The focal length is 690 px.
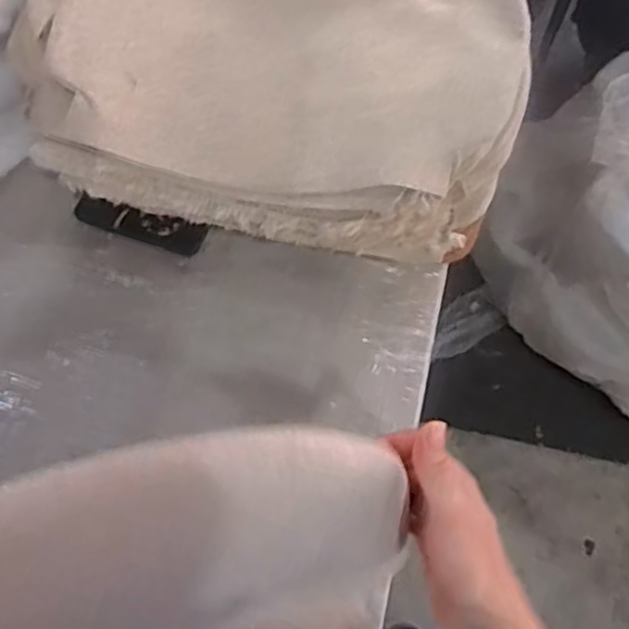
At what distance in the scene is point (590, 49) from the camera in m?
1.467

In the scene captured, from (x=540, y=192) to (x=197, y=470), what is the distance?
1.091 metres

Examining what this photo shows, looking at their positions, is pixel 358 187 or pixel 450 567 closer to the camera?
pixel 450 567

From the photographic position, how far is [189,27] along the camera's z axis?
66.9 cm

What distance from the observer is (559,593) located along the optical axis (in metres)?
1.357

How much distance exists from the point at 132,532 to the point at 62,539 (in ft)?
0.144

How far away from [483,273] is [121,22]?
1090 millimetres

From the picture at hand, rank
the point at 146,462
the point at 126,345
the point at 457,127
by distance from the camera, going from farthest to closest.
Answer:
the point at 126,345
the point at 457,127
the point at 146,462

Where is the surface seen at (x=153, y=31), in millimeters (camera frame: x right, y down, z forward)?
(-161, -283, 658)

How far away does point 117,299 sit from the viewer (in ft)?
2.589

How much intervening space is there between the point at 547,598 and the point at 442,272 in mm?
833

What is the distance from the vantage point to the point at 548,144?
132.2 centimetres

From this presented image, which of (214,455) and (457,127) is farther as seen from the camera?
(457,127)

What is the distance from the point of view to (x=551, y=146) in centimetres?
132.1

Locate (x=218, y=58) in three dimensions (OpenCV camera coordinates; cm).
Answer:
(-9.7, -25.8, 66.9)

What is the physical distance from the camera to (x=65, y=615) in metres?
0.469

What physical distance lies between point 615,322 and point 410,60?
76.0 centimetres

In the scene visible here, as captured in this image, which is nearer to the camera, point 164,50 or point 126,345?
point 164,50

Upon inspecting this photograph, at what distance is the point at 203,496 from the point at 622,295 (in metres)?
0.932

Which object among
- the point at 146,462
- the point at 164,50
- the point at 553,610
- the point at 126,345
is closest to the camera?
the point at 146,462

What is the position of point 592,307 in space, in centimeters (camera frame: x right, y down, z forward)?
(48.8, -1.9, 124.4)

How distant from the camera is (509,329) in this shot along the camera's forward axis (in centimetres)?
149.8

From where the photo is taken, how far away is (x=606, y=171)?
113.9 centimetres
